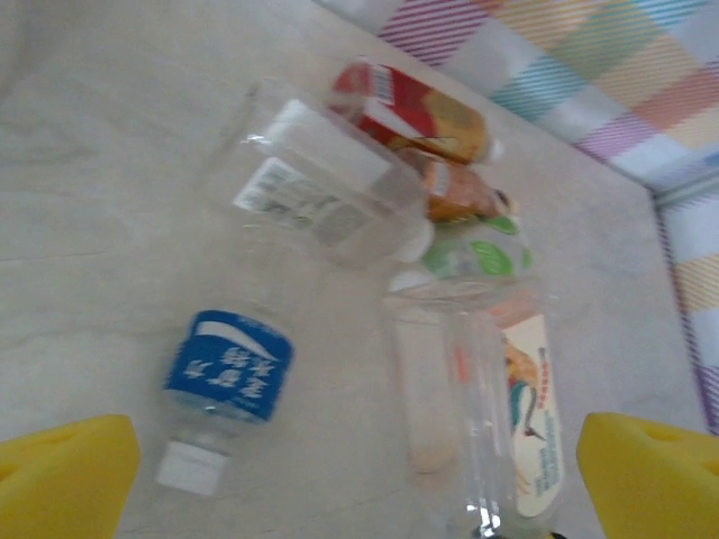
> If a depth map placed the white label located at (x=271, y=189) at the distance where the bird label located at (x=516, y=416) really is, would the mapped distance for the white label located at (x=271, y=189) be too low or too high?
Too low.
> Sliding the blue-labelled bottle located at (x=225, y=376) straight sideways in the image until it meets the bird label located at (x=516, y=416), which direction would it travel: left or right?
Right.
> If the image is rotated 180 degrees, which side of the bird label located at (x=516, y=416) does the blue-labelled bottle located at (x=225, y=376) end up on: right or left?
Right.
